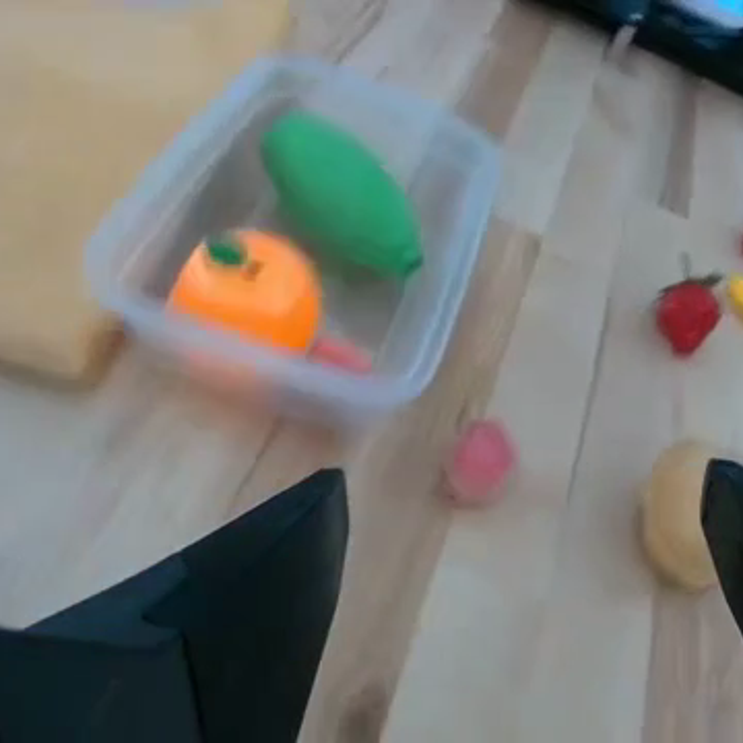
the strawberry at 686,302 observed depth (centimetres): 34.4
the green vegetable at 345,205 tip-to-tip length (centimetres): 9.0
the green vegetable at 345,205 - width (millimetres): 45
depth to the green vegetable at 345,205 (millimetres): 287
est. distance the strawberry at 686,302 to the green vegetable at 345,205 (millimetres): 178
